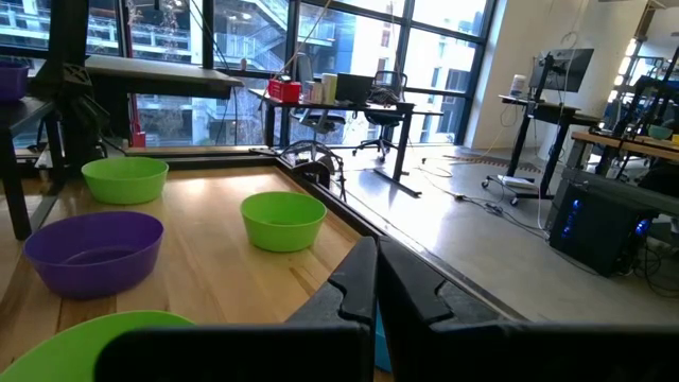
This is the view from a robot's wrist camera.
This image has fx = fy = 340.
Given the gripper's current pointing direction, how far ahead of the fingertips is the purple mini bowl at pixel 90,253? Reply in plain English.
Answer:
About 24.2 centimetres along the axis.
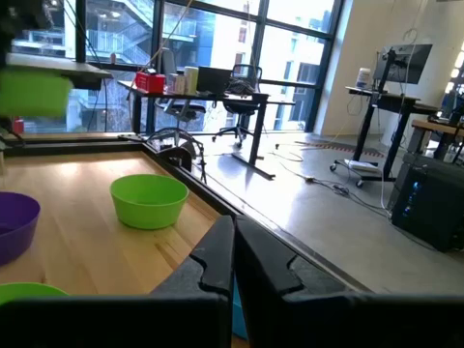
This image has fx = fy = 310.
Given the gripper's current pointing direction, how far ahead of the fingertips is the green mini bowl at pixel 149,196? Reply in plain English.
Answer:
About 38.3 centimetres along the axis.
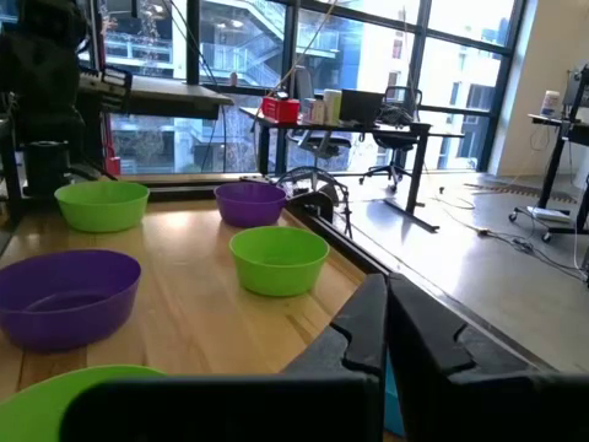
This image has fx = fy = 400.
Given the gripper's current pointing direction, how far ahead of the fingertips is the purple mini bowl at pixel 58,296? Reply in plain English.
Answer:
About 24.1 centimetres along the axis.
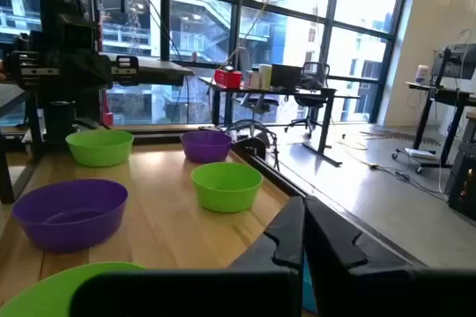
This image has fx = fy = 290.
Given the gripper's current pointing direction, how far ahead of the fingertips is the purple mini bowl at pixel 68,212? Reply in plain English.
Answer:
About 24.1 centimetres along the axis.
